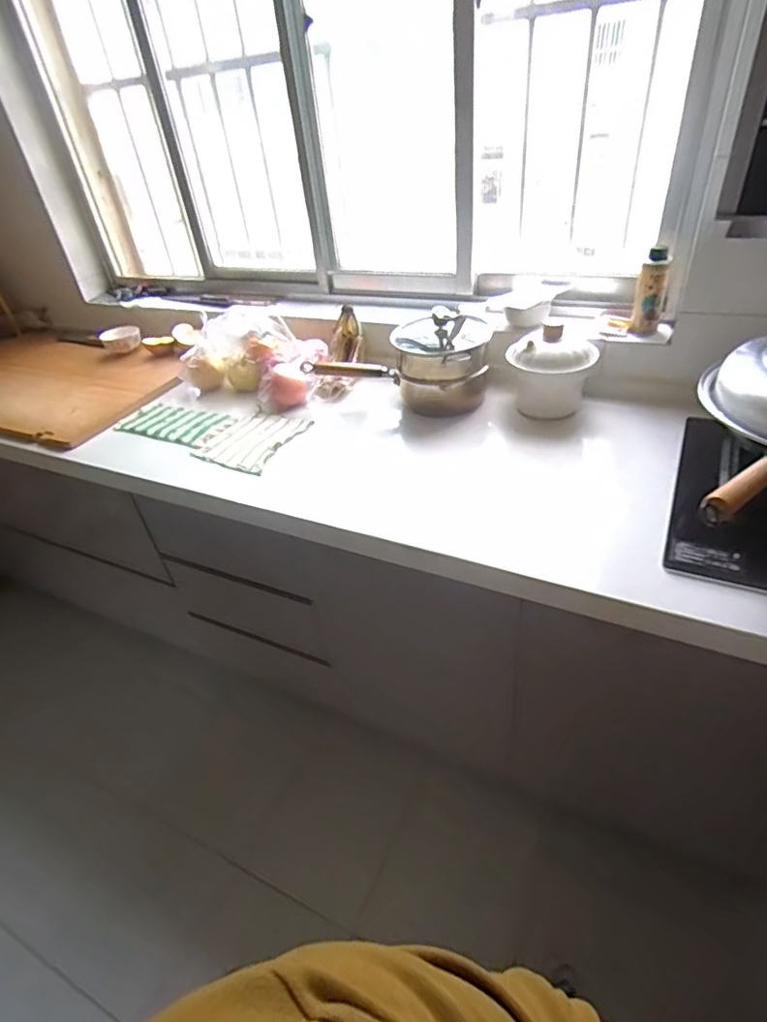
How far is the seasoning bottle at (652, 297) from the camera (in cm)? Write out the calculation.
Edge pixels: (658, 246), (643, 337)
True size ≈ 18.6 cm
Size in the image = sqrt((658 - 643)^2 + (337 - 246)^2) = 92 px
Focal length ≈ 550 px
Depth = focal length * true size / size in the image = 550 * 18.6 / 92 = 111.2 cm
